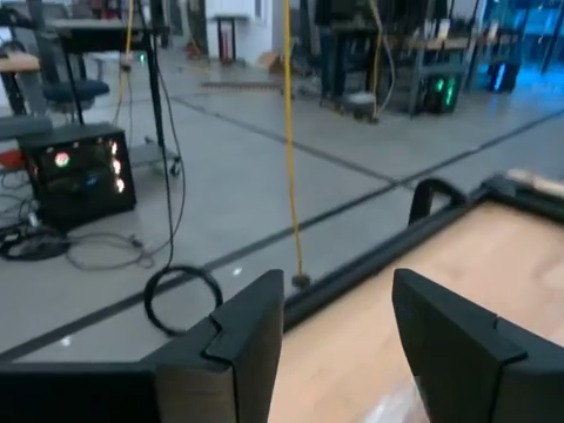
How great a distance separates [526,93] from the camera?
5.121m

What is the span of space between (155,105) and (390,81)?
2.827m

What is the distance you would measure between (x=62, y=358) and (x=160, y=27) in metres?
1.821

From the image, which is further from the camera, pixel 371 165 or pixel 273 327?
pixel 371 165

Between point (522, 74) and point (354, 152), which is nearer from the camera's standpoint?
point (354, 152)

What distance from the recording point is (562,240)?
1.511ft

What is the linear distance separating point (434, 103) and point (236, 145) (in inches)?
96.99

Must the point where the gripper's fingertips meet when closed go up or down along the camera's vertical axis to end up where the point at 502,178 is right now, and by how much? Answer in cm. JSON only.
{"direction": "up", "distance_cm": 7.3}

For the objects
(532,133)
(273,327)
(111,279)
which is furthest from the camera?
(532,133)

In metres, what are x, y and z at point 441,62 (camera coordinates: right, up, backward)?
(1.884, 1.757, -4.405)

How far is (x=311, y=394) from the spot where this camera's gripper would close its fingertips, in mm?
198

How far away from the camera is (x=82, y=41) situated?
2.115 meters

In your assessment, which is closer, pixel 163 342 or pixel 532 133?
pixel 163 342

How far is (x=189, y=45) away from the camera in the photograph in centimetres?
580.3

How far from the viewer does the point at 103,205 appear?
224.1 centimetres

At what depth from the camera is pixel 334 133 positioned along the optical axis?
3.672 m

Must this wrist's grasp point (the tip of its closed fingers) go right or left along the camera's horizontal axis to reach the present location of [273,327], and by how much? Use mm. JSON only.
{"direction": "left", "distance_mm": 18}

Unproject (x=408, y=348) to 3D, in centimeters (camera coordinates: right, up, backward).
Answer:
(3.2, -3.4, -9.3)

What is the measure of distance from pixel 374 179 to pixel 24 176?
2327 millimetres

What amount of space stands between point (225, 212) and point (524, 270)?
6.456 ft

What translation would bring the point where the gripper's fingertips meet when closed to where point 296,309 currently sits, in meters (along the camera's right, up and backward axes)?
(-0.003, -0.065, -0.221)

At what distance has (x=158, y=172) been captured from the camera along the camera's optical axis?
110.64 inches

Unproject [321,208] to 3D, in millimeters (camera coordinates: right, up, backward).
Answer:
(242, 17, -2316)

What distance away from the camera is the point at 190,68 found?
5.732 metres

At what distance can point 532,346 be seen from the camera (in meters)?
0.061

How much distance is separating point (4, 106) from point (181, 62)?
3346 millimetres

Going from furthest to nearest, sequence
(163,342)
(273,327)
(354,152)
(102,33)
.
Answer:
(354,152) > (102,33) > (163,342) > (273,327)
